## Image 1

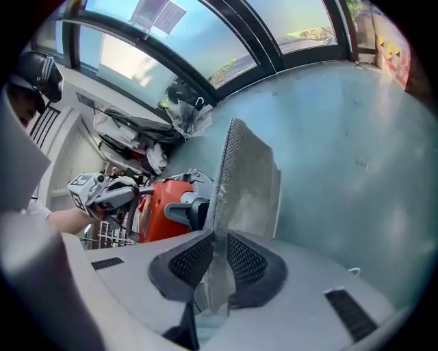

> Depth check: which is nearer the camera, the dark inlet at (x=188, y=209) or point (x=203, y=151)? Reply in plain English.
Should be the dark inlet at (x=188, y=209).
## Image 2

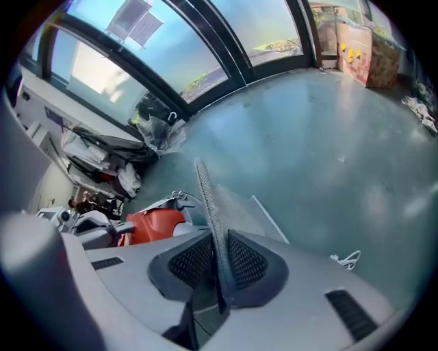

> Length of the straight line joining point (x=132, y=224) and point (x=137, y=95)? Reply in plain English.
Somewhere around 157.2 centimeters.
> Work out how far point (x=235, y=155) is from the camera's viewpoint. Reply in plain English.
The depth is 63.9 centimeters.
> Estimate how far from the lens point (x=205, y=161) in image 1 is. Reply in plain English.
That's 91.7 centimeters.
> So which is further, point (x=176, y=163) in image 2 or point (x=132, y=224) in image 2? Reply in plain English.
I'd go with point (x=176, y=163) in image 2.
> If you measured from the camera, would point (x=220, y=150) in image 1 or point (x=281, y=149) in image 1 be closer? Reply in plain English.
Point (x=281, y=149) in image 1, by the look of it.
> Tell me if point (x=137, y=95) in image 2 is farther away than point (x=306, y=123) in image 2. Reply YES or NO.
YES
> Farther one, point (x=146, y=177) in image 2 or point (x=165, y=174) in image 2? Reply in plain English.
Point (x=146, y=177) in image 2 is deeper.
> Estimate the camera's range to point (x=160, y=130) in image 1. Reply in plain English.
About 131.3 centimeters.
